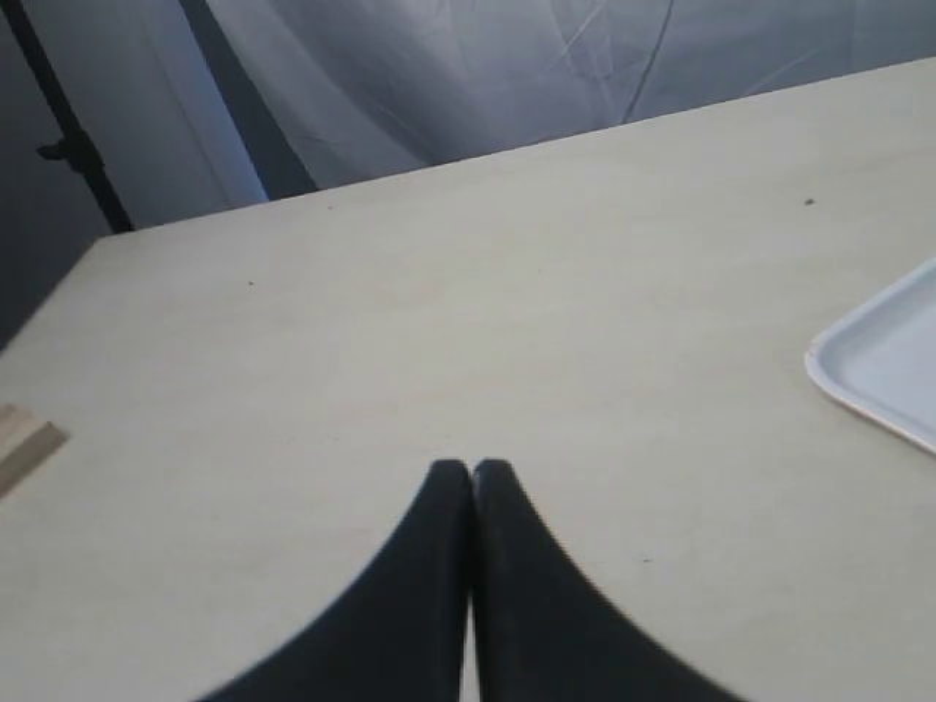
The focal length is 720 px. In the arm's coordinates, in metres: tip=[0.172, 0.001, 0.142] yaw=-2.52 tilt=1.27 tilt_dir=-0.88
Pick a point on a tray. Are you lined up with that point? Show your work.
Tray: pixel (885, 367)
Spot straight below the gripper: below the image
Offset right in the image ≈ 0.161 m
Offset up in the image ≈ 0.176 m
Image right, in the arm's axes = (cos(yaw), sin(yaw)) = (cos(-2.52), sin(-2.52)) = (-0.813, -0.582)
Image up, in the arm's axes = (-sin(yaw), cos(yaw)) = (0.582, -0.813)
Move = offset right × image right + offset up × image up = 0.161 × (-0.813, -0.582) + 0.176 × (0.582, -0.813) = (-0.028, -0.237) m
New position = tip + move = (0.172, 0.001) + (-0.028, -0.237) = (0.144, -0.236) m
Length of the move = √((-0.028)² + (-0.237)²) = 0.239 m
Lined up (within 0.02 m)? 0.239 ≥ 0.02, so no
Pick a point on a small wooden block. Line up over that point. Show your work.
Small wooden block: pixel (22, 446)
Spot straight below the gripper: below the image
Offset right in the image ≈ -0.301 m
Offset up in the image ≈ 0.211 m
Image right, in the arm's axes = (cos(yaw), sin(yaw)) = (cos(-2.52), sin(-2.52)) = (-0.813, -0.582)
Image up, in the arm's axes = (-sin(yaw), cos(yaw)) = (0.582, -0.813)
Move = offset right × image right + offset up × image up = -0.301 × (-0.813, -0.582) + 0.211 × (0.582, -0.813) = (0.368, 0.004) m
New position = tip + move = (0.172, 0.001) + (0.368, 0.004) = (0.540, 0.005) m
Length of the move = √(0.368² + 0.004²) = 0.368 m
Lined up already (within 0.02 m)? 0.368 ≥ 0.02, so no
